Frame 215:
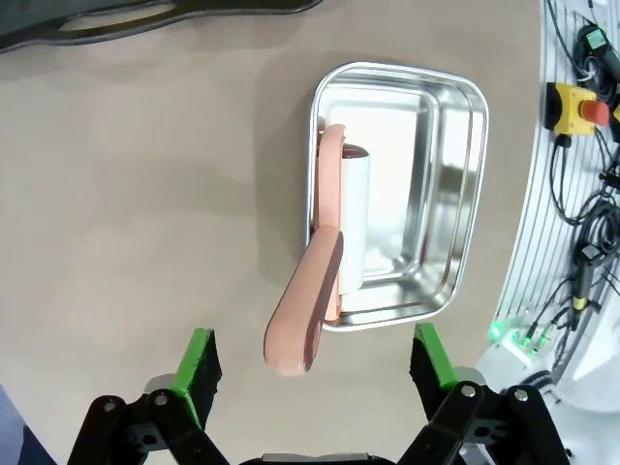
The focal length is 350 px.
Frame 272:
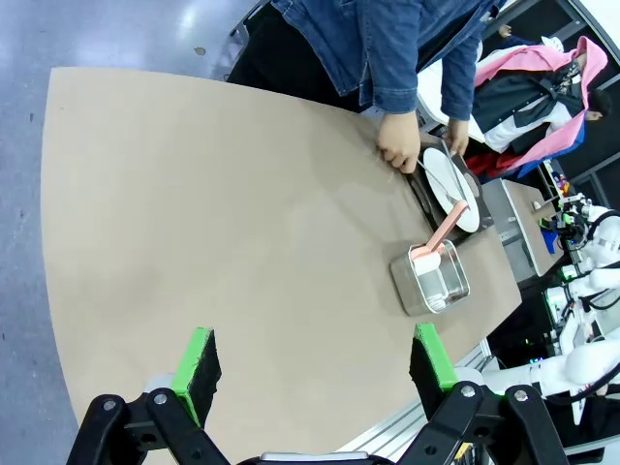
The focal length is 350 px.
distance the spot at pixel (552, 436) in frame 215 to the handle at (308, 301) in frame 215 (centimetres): 10.4
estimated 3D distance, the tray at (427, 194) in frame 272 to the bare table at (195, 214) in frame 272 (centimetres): 56.4
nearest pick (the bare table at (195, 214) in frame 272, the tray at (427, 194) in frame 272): bare table
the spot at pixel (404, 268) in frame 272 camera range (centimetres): 58.4
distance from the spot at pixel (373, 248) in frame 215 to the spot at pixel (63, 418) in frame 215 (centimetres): 40.3
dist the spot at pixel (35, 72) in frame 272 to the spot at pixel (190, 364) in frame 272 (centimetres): 166.5
